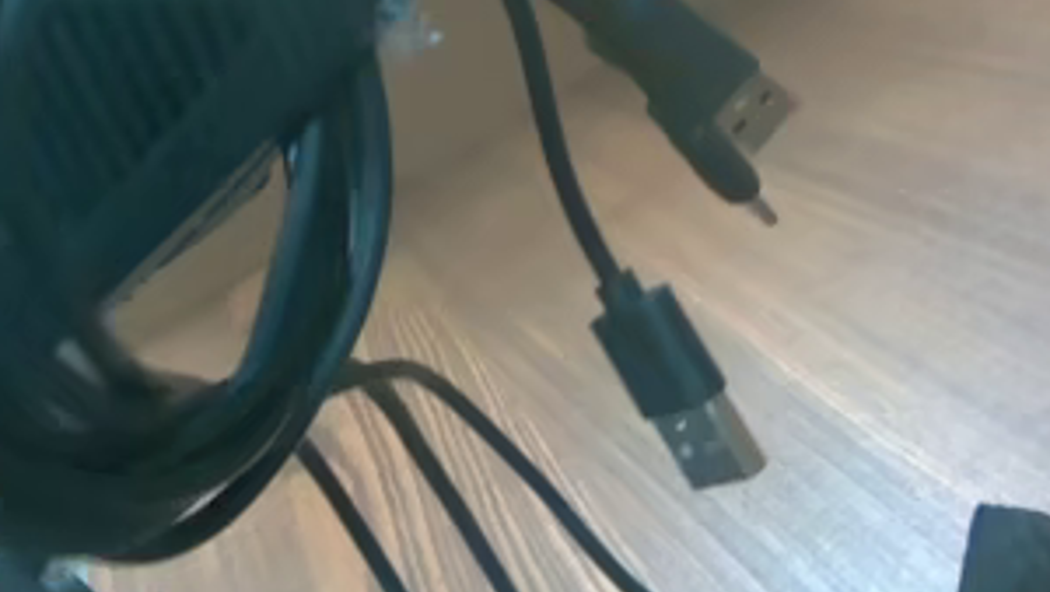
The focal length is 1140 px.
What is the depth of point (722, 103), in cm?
15.6
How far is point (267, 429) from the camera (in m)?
0.130
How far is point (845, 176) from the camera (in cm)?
73.7
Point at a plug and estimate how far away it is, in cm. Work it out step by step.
Location: (687, 106)
Edges: (666, 131), (748, 49)
Apparent size = sqrt((748 - 666)^2 + (131 - 49)^2) = 116 px
Actual size ≈ 1.6 cm
Distance = focal length * actual size / apparent size = 1140 * 1.6 / 116 = 15.7 cm
